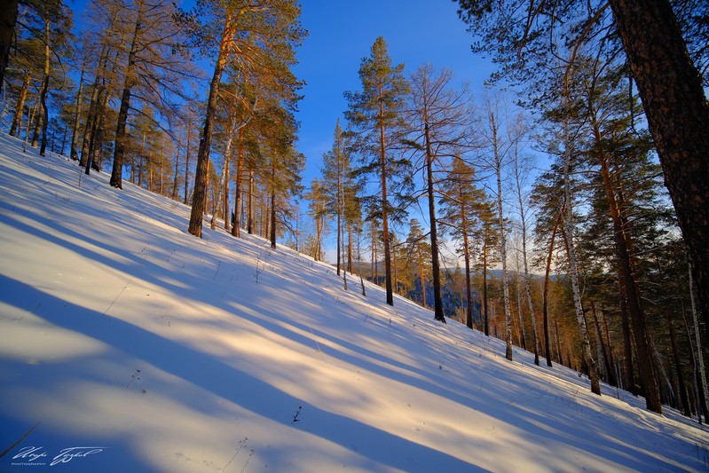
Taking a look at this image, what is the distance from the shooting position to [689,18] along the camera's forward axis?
438 centimetres

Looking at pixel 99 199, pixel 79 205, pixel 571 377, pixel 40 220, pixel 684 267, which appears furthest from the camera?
pixel 571 377

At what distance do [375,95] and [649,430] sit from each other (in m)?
14.3

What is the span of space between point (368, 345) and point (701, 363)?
15260 mm

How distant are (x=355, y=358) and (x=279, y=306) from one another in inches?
75.4

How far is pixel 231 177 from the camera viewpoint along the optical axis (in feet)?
56.0

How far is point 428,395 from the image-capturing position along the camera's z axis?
12.0ft

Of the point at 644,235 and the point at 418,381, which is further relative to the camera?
the point at 644,235

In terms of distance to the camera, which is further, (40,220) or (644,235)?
(644,235)

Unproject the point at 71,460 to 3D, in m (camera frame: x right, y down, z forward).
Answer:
(-1.68, 1.33, 1.44)

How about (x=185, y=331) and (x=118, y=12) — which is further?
(x=118, y=12)

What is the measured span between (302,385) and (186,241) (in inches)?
236

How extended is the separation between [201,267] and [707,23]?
35.0 ft

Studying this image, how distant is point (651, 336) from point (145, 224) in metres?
31.6

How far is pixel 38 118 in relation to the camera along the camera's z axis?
1639 centimetres

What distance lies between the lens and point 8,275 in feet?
9.16

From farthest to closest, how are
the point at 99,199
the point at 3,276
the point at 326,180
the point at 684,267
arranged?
1. the point at 326,180
2. the point at 684,267
3. the point at 99,199
4. the point at 3,276

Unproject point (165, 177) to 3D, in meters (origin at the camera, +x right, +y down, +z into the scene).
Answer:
(-24.55, -7.72, 31.41)

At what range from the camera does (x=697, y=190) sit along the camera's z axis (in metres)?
2.49

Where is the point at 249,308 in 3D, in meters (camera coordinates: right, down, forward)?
(-1.89, 1.30, 4.37)

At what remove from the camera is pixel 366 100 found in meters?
11.8

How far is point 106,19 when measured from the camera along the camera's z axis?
1085 centimetres

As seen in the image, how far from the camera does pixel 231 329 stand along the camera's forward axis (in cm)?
343
